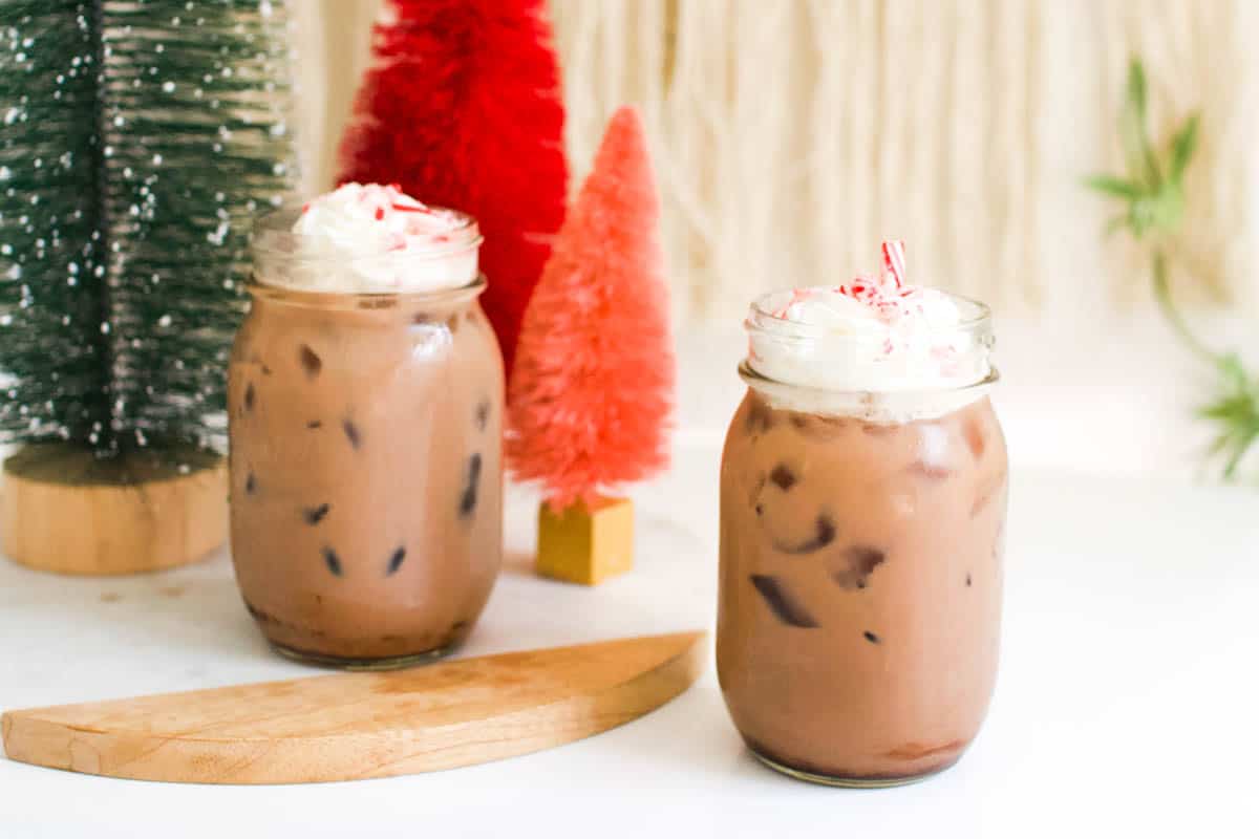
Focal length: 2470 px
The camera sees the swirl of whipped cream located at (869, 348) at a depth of 65.6 cm.
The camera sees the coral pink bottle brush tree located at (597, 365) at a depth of 80.2 cm.
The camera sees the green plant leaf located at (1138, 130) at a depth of 97.7 cm.
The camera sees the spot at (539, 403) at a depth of 81.2 cm.
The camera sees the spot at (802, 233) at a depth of 99.2 cm.
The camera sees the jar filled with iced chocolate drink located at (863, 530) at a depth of 66.0 cm.
